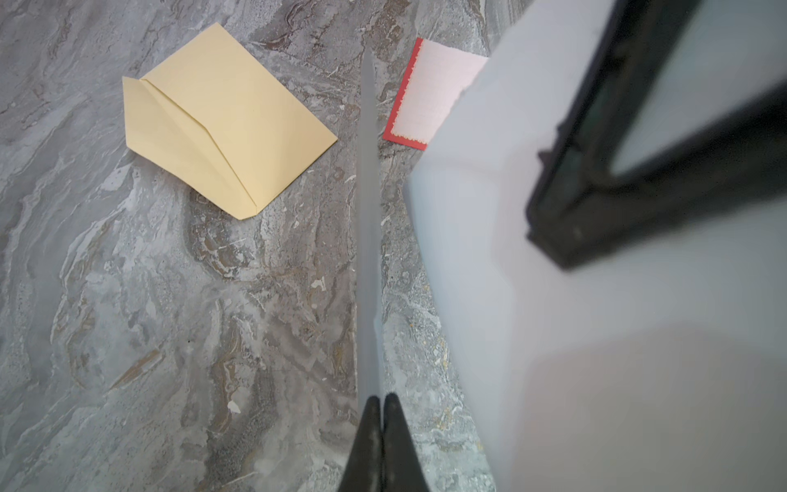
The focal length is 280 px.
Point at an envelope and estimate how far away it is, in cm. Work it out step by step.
Pixel: (214, 120)
Endpoints: (169, 171), (267, 70)
Size in pixels = √((267 - 169)² + (171 - 70)²) = 141 px
Actual size ≈ 14.5 cm
Distance from the camera = focal length × actual size / size in pixels = 280 × 14.5 / 141 = 28.8 cm
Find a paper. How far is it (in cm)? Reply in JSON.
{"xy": [441, 72], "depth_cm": 29.7}
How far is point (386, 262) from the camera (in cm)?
25.3
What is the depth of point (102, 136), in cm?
29.7
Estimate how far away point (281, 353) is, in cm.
23.7
